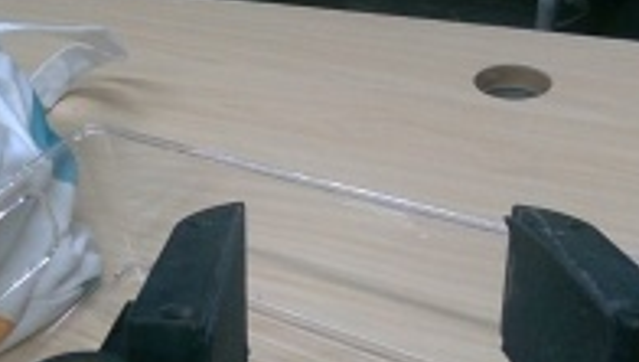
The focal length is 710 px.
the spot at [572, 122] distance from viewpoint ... 16.6 in.
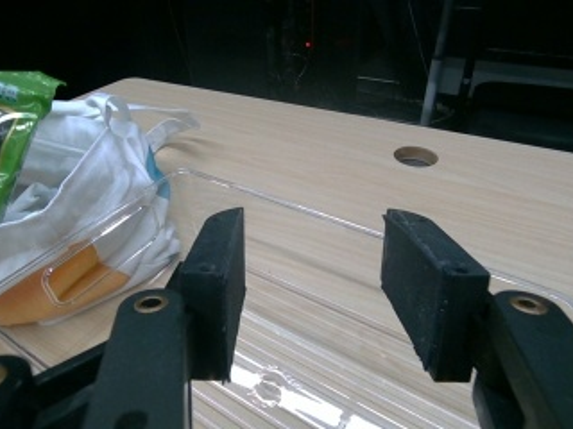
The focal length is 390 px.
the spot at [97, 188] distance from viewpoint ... 9.8 in.
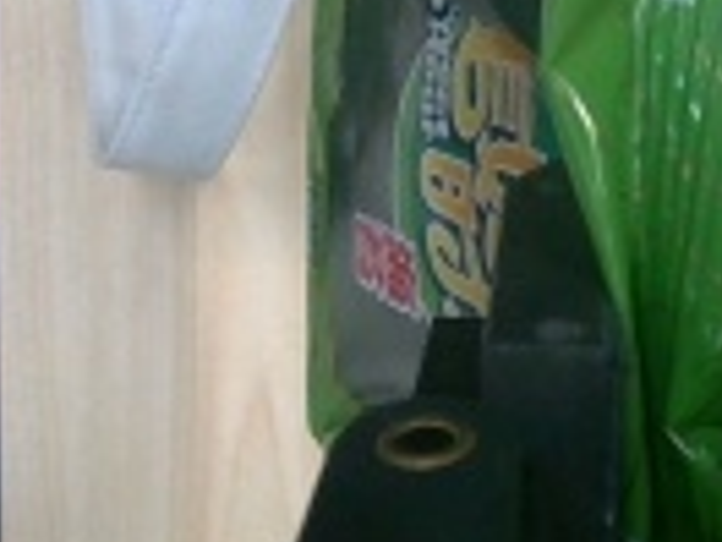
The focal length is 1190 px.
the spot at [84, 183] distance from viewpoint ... 12.6 in.
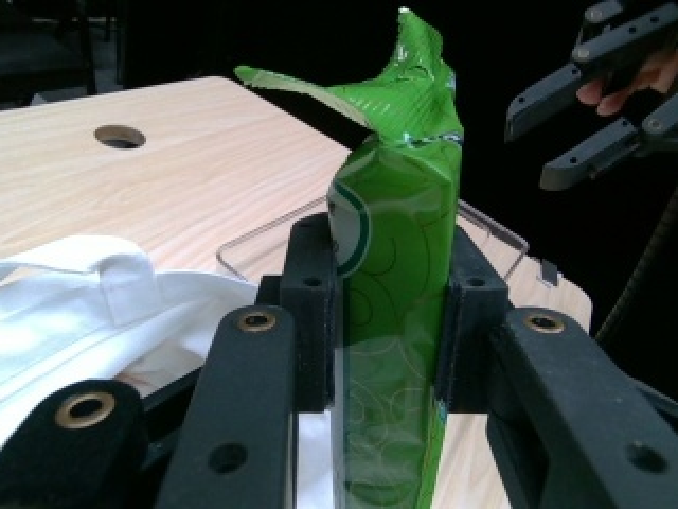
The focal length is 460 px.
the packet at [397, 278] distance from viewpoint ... 3.3 in.
